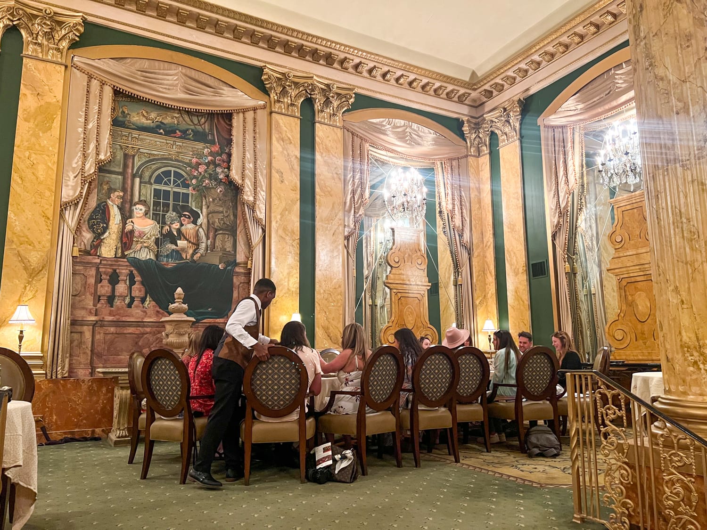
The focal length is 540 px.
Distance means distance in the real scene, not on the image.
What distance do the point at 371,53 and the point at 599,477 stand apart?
700cm

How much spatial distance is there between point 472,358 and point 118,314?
439 centimetres

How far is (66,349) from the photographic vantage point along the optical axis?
20.7 feet

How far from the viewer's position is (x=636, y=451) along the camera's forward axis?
2.61m

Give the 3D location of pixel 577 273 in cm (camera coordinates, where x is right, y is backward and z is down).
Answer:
(351, -847, 13)

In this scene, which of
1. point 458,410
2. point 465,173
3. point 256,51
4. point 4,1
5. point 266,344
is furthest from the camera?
point 465,173

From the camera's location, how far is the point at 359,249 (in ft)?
28.7

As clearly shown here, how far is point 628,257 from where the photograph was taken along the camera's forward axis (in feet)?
26.3

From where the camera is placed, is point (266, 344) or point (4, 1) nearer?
point (266, 344)

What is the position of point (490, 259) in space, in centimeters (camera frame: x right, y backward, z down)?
(239, -944, -9)

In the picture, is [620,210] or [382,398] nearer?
[382,398]

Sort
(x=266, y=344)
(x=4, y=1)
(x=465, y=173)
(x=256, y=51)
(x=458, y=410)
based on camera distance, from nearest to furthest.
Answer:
1. (x=266, y=344)
2. (x=458, y=410)
3. (x=4, y=1)
4. (x=256, y=51)
5. (x=465, y=173)

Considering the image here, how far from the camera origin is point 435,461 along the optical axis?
4.59 m

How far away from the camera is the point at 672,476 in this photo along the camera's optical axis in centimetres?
238

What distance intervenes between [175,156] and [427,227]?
4.34 meters

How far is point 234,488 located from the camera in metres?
3.71

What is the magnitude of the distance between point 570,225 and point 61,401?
7.47m

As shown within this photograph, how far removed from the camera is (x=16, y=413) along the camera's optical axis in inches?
102

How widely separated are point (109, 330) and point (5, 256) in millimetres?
1409

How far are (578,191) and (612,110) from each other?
1.28 metres

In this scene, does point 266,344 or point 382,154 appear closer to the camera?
point 266,344

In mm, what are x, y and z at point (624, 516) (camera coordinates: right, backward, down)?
(1314, -2615, 1219)

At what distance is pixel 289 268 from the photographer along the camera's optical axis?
25.4 ft
